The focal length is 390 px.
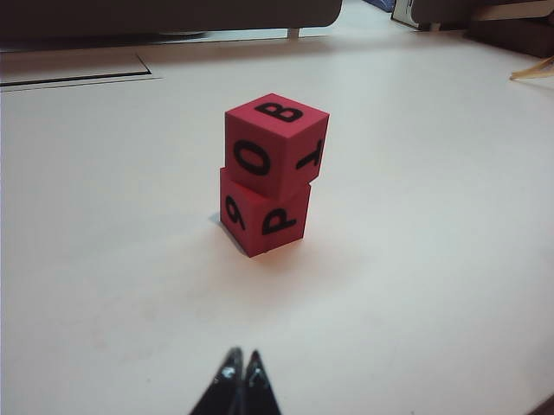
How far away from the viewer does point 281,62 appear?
2.204 ft

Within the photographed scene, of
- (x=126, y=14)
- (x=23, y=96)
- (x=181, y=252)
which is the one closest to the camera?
(x=181, y=252)

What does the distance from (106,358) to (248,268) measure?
106mm

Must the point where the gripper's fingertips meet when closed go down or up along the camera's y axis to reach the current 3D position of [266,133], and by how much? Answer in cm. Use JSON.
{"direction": "up", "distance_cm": 8.5}

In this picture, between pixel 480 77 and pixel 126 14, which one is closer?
pixel 126 14

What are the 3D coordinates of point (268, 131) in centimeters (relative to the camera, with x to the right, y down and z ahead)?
(-1.0, -4.7, 24.2)

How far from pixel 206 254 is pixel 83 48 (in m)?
0.515

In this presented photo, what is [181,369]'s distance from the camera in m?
0.221

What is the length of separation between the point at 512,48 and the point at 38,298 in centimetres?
103.2

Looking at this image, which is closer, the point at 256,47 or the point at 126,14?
the point at 126,14

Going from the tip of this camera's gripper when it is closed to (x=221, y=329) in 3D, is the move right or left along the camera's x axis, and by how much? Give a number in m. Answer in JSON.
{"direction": "left", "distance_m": 0.030}

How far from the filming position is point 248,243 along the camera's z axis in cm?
29.1

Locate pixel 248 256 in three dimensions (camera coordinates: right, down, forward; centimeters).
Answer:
(-2.7, 3.6, 29.6)

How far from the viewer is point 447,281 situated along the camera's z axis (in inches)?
11.61

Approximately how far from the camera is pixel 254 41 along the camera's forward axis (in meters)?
0.754

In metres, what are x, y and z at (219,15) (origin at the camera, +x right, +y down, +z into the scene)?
(-0.113, -0.337, 0.690)

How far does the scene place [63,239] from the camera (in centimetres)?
29.3

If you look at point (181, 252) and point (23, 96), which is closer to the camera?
point (181, 252)

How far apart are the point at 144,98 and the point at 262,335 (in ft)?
1.240

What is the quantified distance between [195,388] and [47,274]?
0.134 metres

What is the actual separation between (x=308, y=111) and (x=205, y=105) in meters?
0.270

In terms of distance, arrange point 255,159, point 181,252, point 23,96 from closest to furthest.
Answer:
point 255,159 → point 181,252 → point 23,96

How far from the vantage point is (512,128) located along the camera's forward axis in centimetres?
53.8

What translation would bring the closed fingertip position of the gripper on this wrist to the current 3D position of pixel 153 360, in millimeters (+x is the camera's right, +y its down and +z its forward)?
(-65, 48, 129)

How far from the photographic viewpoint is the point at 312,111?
270 mm

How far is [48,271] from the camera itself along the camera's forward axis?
0.267m

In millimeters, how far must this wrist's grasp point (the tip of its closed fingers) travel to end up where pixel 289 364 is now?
145
